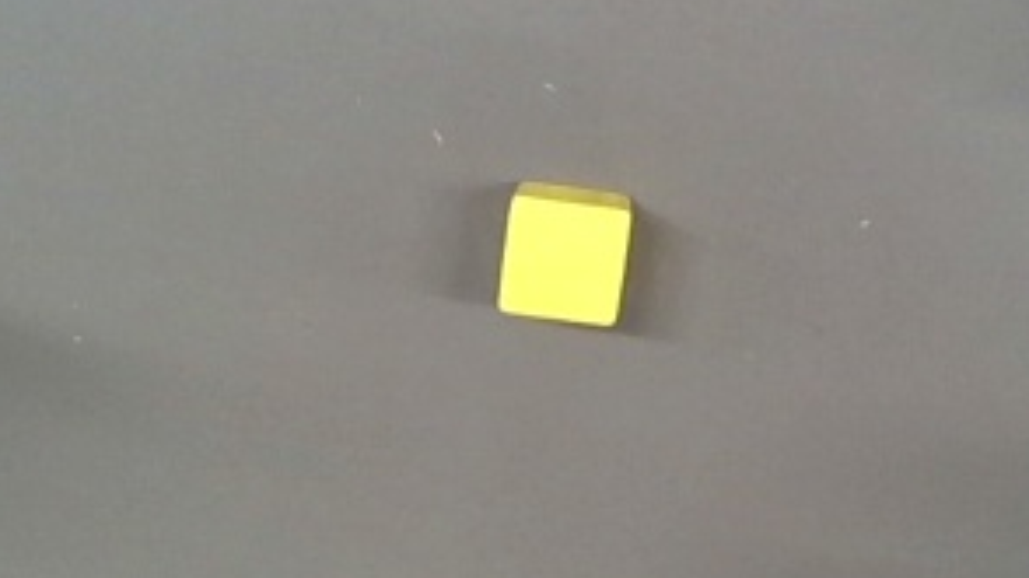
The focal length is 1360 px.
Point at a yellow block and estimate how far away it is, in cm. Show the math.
Location: (565, 271)
Opposite edges: (556, 321), (574, 189)
Span in pixels = sqrt((574 - 556)**2 + (321 - 189)**2) = 133 px
Actual span ~ 5.5 cm
Distance = focal length * actual span / span in pixels = 1360 * 5.5 / 133 = 56.2 cm
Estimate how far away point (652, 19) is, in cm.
58.6
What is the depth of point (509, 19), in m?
0.589
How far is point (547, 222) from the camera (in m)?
0.557
